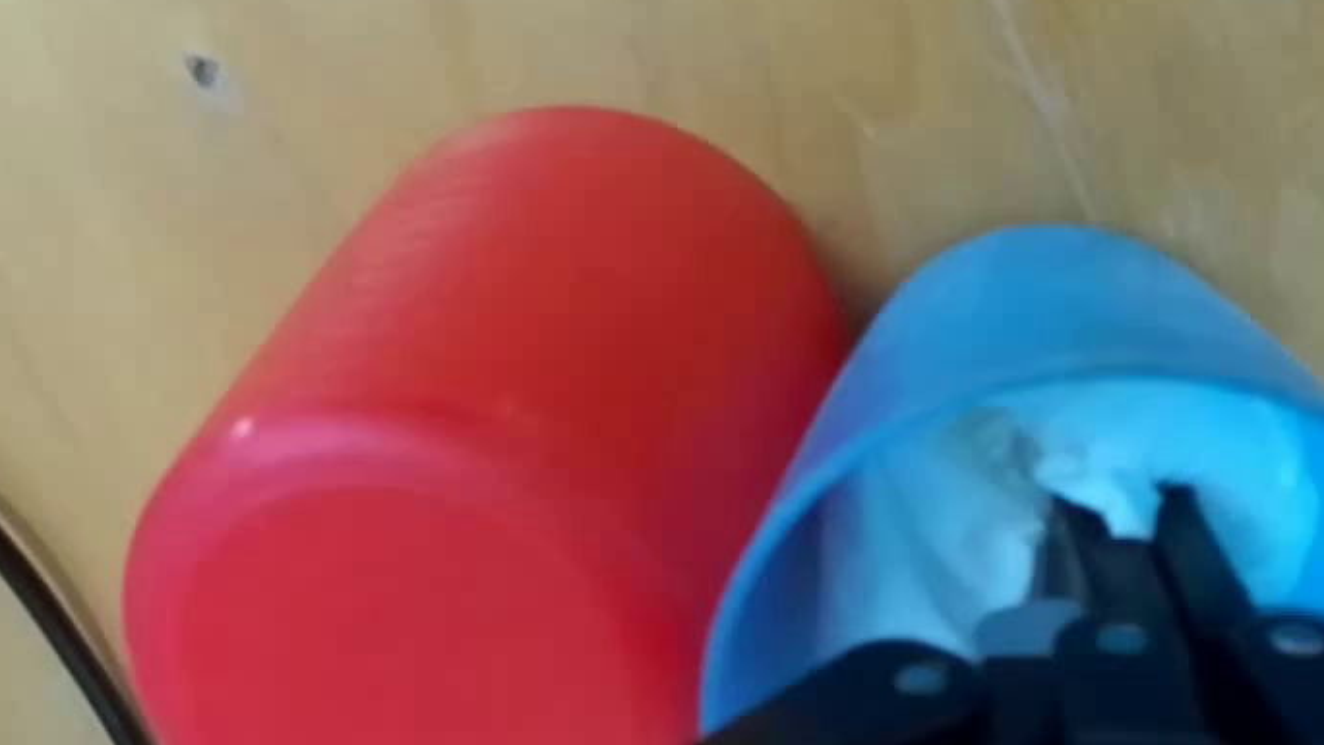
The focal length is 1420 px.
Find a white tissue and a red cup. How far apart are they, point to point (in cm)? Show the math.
White tissue: at (937, 511), depth ~ 17.1 cm
Red cup: at (455, 506), depth ~ 12.6 cm
Difference in the image plane ~ 4.5 cm
Depth difference = 17.1 - 12.6 = 4.5 cm
Distance = sqrt(difference in the image plane**2 + depth difference**2) = sqrt(4.5**2 + 4.5**2) = 6.4 cm
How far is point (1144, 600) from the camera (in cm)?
13.6
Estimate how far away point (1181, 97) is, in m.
0.191
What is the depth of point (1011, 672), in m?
0.130
